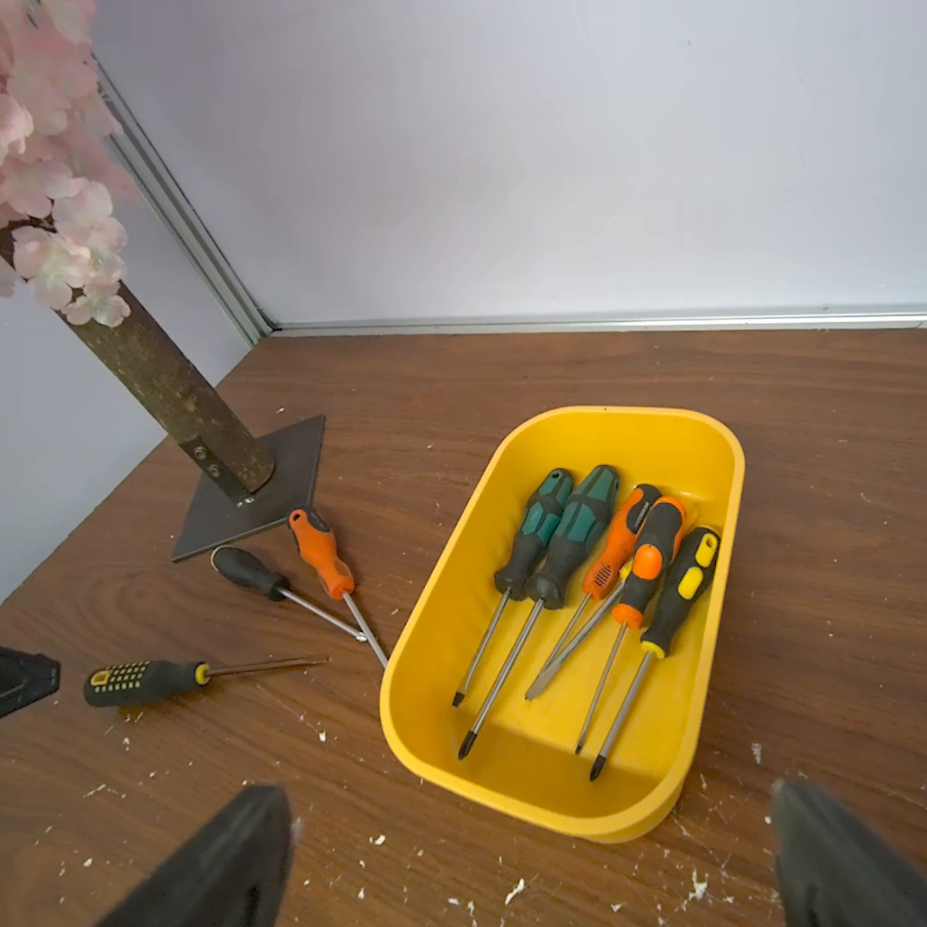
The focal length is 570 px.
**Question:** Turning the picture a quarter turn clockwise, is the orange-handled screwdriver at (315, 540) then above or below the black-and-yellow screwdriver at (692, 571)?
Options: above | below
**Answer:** above

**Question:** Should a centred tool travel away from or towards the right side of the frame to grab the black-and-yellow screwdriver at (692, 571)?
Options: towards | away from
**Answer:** towards

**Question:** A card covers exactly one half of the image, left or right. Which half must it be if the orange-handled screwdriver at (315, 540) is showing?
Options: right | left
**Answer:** right

